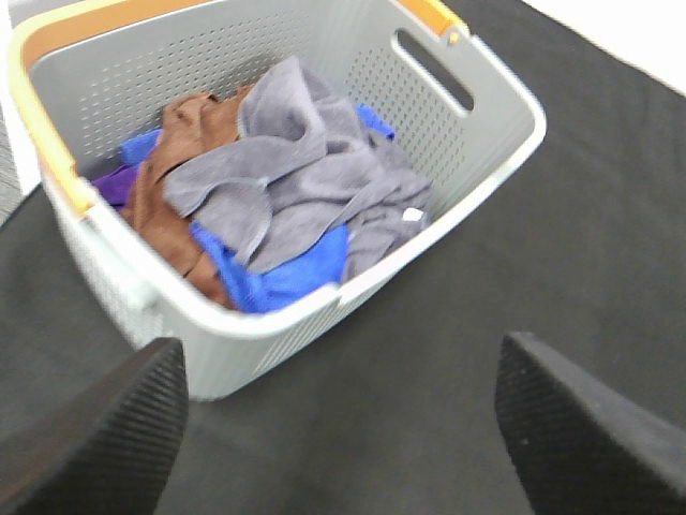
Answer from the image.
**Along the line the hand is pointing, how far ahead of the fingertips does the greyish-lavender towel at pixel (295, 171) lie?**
35.8 centimeters

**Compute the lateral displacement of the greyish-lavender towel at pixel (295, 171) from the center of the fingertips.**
3.5 centimeters left

